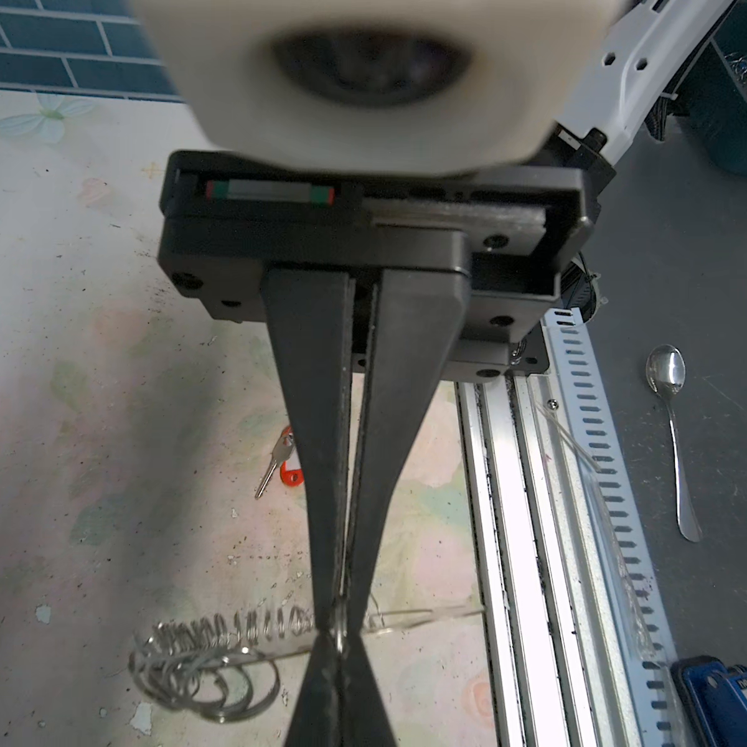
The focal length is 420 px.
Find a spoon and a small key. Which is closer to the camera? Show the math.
Spoon: pixel (664, 364), depth: about 37.9 cm
Small key: pixel (278, 452), depth: about 33.2 cm
Depths: 33.2 < 37.9
Closer: small key
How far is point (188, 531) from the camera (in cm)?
30.4
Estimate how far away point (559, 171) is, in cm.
9.3
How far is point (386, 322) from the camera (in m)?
0.089
